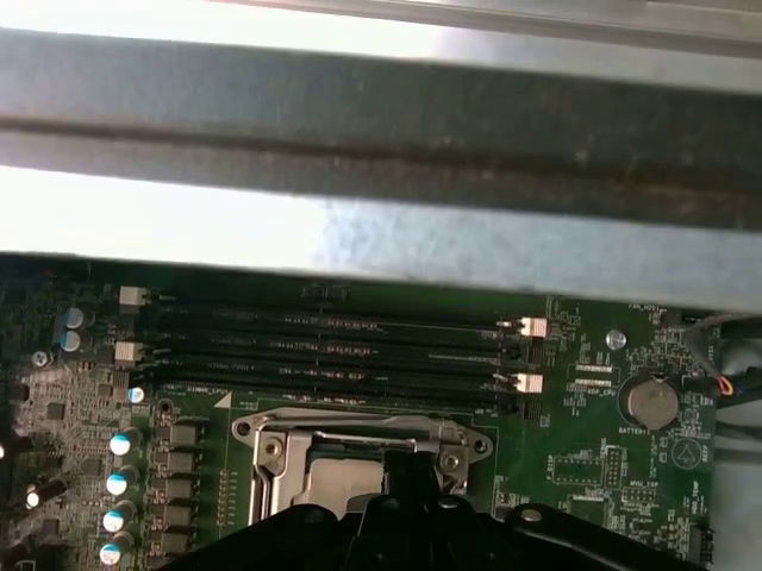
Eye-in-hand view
I'd like the distance from the camera to the cpu. Tell me briefly.
Somewhere near 17.9 centimetres.
I'd like the distance from the camera to the round coin battery. Tell me briefly.
Somewhere near 18.4 centimetres.
width check, the round coin battery vs 5 centimetres: is it wider
No
Could you tell me how far apart the round coin battery seen at column 653, row 402 and the cpu seen at column 339, row 482 really are? Tell me briefly.
Around 12.6 centimetres, point to point.
